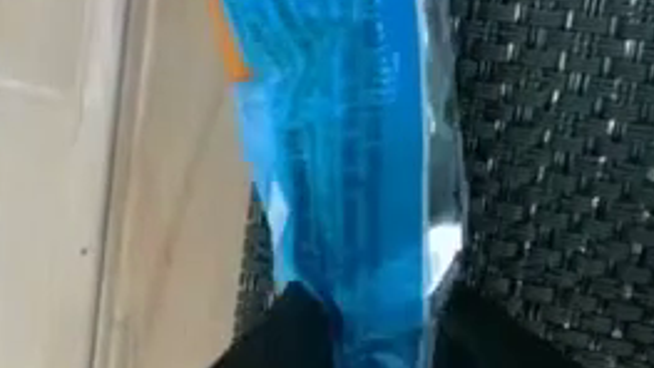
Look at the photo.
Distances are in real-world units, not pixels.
The spot at (x=279, y=58) and the spot at (x=18, y=239) sit about 0.067 metres from each other.
Along the camera's viewing axis, the spot at (x=18, y=239) is 0.135 metres out.
The range from the camera to the spot at (x=239, y=364) is 0.079 metres.
Measured point to point, the spot at (x=95, y=21) and the spot at (x=404, y=113) are 0.057 metres apart.
Of the spot at (x=95, y=21) and the spot at (x=279, y=58), the one with the larger depth is the spot at (x=95, y=21).
